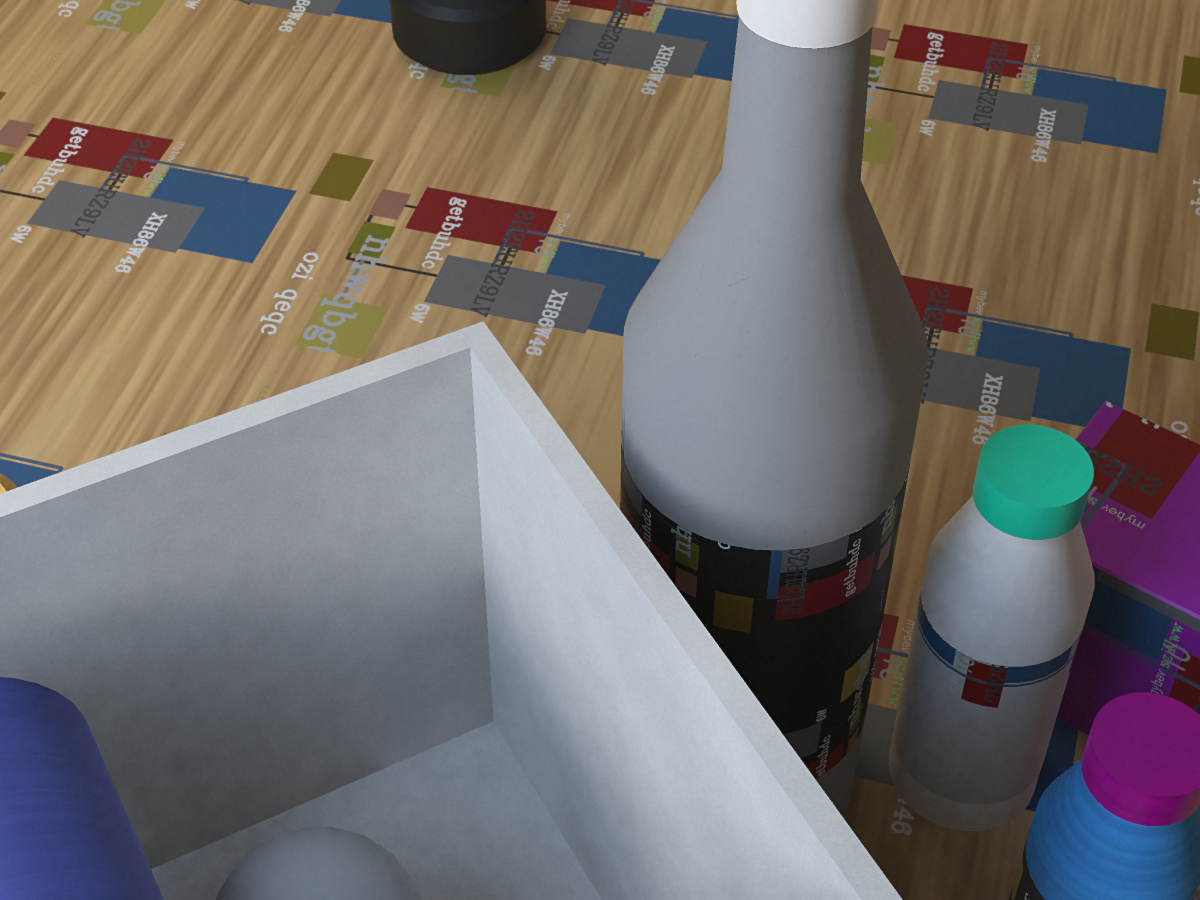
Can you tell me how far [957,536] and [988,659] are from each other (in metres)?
0.037

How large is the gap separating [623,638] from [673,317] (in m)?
0.080

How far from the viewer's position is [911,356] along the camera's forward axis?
471 mm

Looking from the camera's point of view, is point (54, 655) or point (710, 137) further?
point (710, 137)

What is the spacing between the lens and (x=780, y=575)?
1.620ft

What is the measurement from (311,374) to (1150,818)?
0.386 m

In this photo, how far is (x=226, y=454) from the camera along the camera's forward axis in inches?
19.30

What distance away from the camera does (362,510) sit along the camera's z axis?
0.530 metres

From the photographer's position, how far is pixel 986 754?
1.886 feet

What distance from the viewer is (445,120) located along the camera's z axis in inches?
33.48

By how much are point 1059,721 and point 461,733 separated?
7.64 inches

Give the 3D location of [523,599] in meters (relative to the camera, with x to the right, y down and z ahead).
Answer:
(-0.021, 0.042, 0.546)

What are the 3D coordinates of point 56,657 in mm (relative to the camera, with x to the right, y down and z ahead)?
(-142, 54, 509)

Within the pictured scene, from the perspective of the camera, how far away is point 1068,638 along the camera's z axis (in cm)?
54.3

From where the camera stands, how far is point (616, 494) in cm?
70.1

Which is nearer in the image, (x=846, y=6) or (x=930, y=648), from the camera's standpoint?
(x=846, y=6)

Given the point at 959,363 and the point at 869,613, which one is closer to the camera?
the point at 869,613

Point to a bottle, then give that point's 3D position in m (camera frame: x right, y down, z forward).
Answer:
[995, 633], at (0.108, 0.050, 0.535)
